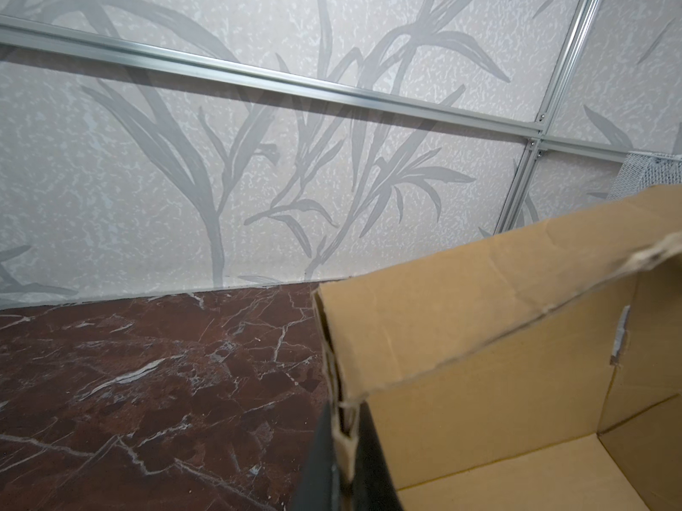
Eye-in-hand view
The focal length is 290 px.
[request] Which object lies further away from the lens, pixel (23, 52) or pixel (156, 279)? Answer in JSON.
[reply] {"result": "pixel (156, 279)"}
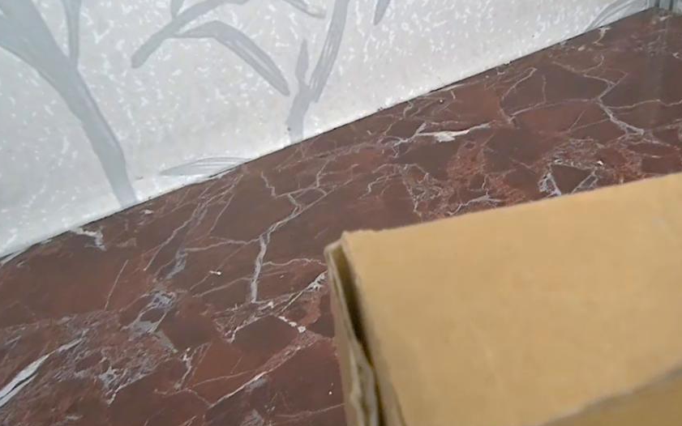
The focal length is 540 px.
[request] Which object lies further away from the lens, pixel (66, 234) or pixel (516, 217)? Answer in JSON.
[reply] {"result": "pixel (66, 234)"}
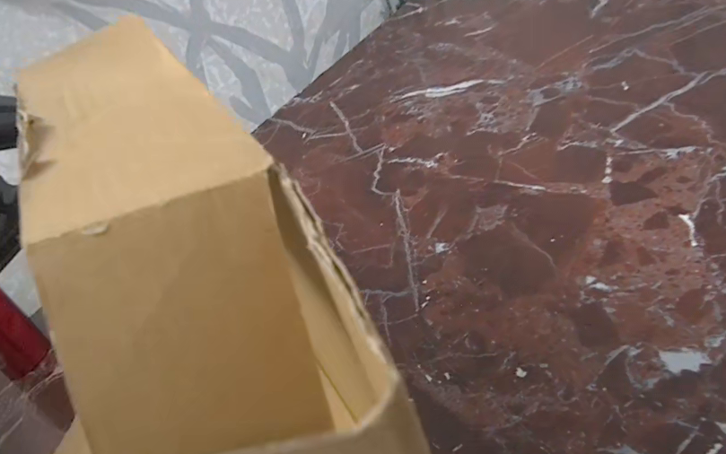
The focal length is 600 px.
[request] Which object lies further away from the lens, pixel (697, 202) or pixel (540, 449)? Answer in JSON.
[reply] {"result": "pixel (697, 202)"}
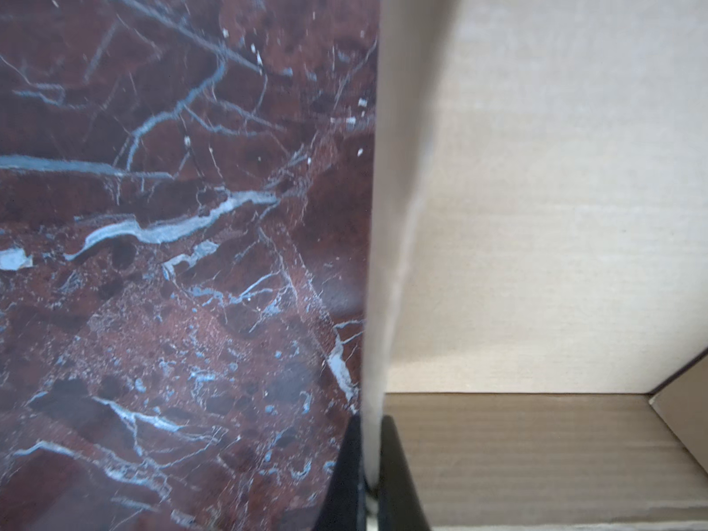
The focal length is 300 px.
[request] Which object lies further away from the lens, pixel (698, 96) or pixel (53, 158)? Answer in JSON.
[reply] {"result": "pixel (53, 158)"}
